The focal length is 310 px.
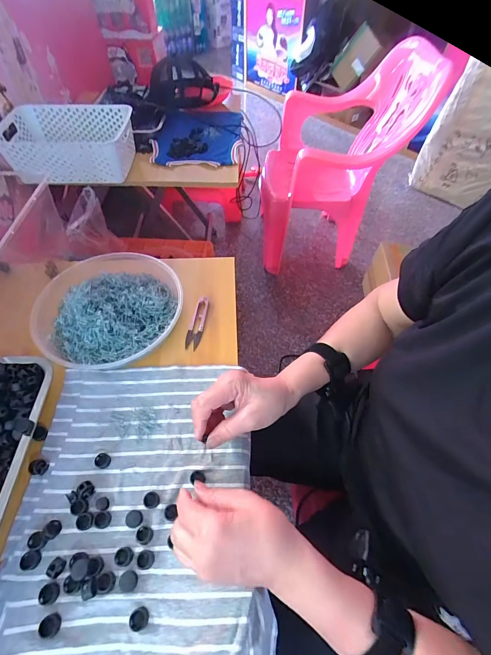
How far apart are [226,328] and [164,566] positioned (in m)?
0.317

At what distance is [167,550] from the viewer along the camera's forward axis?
335 millimetres

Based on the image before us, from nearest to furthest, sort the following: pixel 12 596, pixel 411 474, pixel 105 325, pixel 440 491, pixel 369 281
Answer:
pixel 440 491 < pixel 411 474 < pixel 12 596 < pixel 105 325 < pixel 369 281

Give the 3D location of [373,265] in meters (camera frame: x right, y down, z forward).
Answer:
(0.358, -0.175, 0.860)

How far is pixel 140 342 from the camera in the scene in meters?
0.456

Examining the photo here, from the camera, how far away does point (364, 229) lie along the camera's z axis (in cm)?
146.2

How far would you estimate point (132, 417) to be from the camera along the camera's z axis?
41.5 centimetres

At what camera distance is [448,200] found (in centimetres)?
152.7

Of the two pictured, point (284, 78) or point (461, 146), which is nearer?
point (461, 146)

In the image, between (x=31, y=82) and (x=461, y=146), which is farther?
(x=461, y=146)

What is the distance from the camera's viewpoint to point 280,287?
1.252 metres

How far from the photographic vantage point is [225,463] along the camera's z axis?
38.6 centimetres

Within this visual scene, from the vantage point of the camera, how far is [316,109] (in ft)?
4.213

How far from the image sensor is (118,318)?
0.464 meters

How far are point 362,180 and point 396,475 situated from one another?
3.570ft

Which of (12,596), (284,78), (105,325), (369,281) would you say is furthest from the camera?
(284,78)

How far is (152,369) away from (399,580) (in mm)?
377

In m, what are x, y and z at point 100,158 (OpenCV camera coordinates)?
(-0.355, -0.414, 0.753)

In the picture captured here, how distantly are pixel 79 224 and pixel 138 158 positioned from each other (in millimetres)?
312

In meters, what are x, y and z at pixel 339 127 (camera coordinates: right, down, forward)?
(0.643, -1.364, 2.089)

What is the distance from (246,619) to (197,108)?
1.185 meters

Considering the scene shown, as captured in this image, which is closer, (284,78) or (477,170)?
(477,170)

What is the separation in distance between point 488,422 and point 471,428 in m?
0.012
